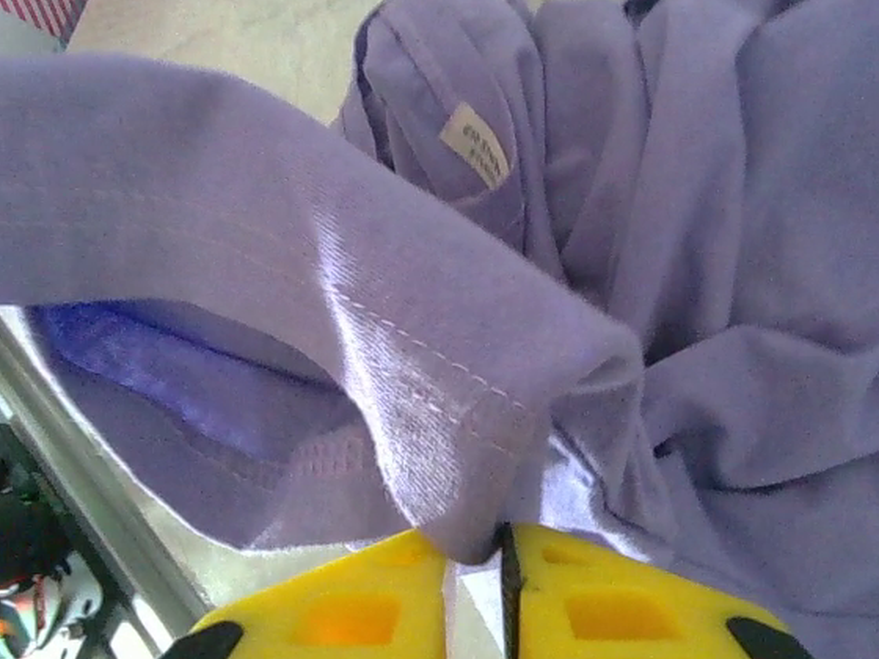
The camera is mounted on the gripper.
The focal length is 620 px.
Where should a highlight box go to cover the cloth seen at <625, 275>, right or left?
Right
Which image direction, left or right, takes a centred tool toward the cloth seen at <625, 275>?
Right
